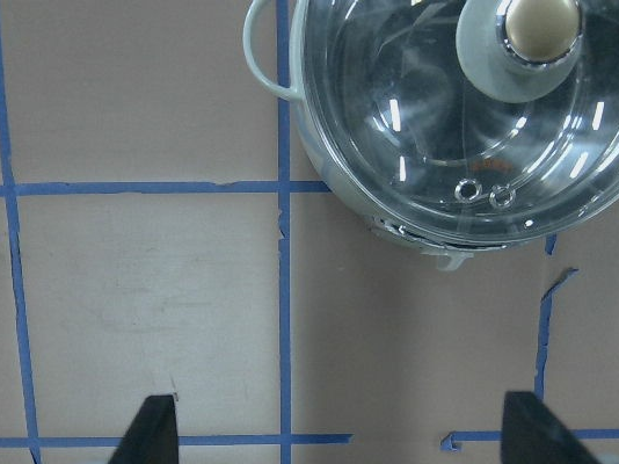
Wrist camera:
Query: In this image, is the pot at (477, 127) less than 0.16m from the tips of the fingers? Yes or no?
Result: no
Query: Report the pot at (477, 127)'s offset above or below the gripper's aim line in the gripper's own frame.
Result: up by 0.097m
